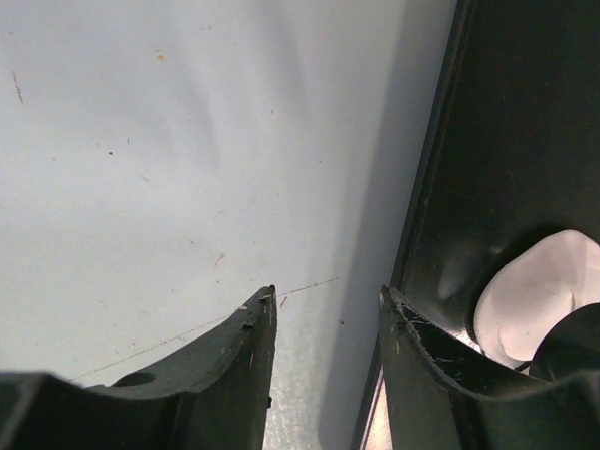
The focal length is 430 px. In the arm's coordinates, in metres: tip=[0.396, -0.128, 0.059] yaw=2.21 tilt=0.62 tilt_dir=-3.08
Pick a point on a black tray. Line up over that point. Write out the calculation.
Black tray: pixel (589, 140)
Spot straight below the gripper: (286, 248)
Error right in the image: about 0.174 m
Error up in the image: about 0.038 m
Image right, in the arm's axes = (cos(yaw), sin(yaw)) = (cos(2.21), sin(2.21)) = (-0.597, 0.803)
Image up, in the arm's axes = (-sin(yaw), cos(yaw)) = (-0.803, -0.597)
Move = error right * image right + error up * image up = 0.174 * (-0.597, 0.803) + 0.038 * (-0.803, -0.597) = (-0.134, 0.117) m
Target = tip + move = (0.396, -0.128) + (-0.134, 0.117) = (0.262, -0.011) m
Distance to move = sqrt((-0.134)^2 + 0.117^2) = 0.178 m
Lined up to begin with (within 0.02 m)? 0.178 >= 0.02, so no
